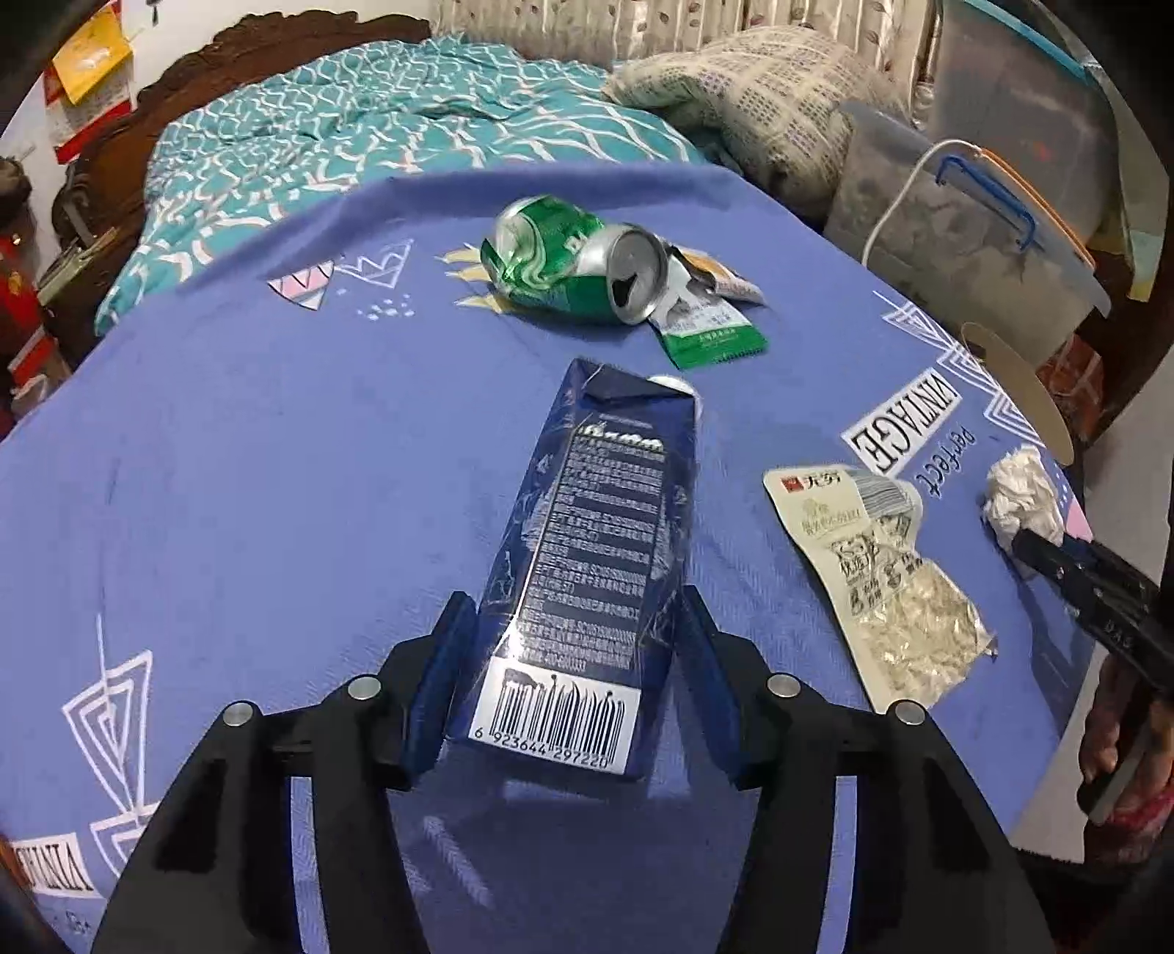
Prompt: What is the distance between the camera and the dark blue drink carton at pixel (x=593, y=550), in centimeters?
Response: 11.2 cm

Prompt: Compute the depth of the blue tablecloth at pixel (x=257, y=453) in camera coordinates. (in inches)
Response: 7.0 in

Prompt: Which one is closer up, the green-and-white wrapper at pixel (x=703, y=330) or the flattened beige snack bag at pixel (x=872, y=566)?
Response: the flattened beige snack bag

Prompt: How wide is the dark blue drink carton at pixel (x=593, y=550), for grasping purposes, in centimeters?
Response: 4.7 cm

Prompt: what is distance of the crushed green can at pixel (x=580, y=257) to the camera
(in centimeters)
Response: 21.4 cm

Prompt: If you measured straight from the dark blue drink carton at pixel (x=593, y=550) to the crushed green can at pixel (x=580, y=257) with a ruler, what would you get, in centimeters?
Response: 17.2 cm

